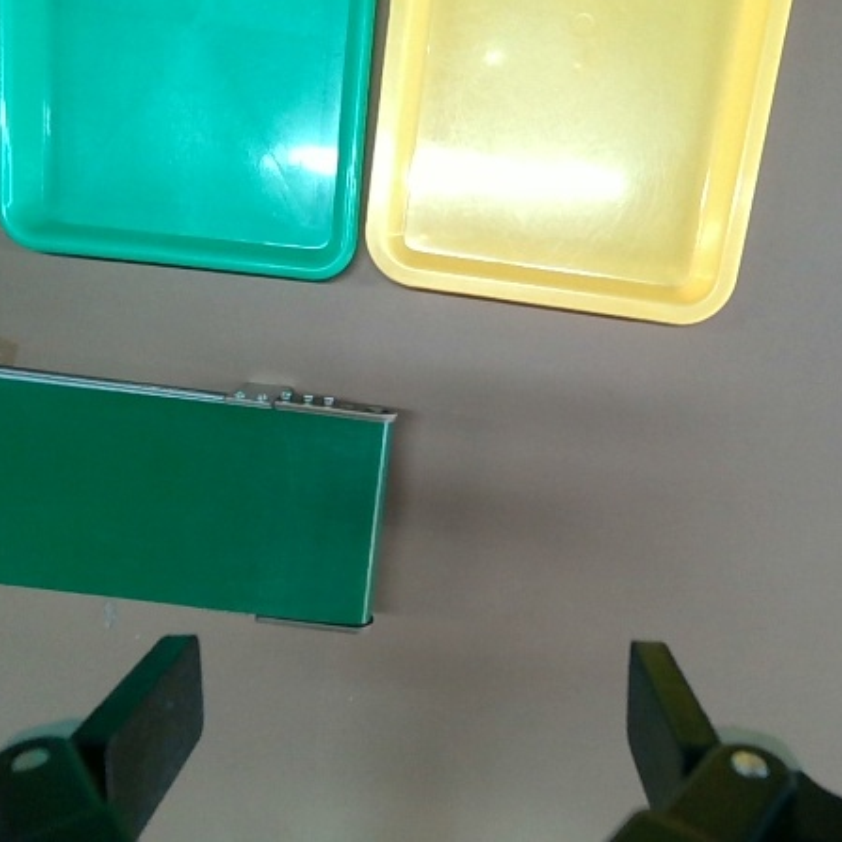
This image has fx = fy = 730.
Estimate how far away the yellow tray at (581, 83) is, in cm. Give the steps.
True size ≈ 26.5 cm
Edges: (381, 89), (762, 133)
Size in the image = √((762 - 381)² + (133 - 89)²) = 384 px
Depth = focal length · true size / size in the image = 730 · 26.5 / 384 = 50.4 cm
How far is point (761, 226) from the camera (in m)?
0.537
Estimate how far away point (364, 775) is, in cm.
61.5
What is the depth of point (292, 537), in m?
0.503
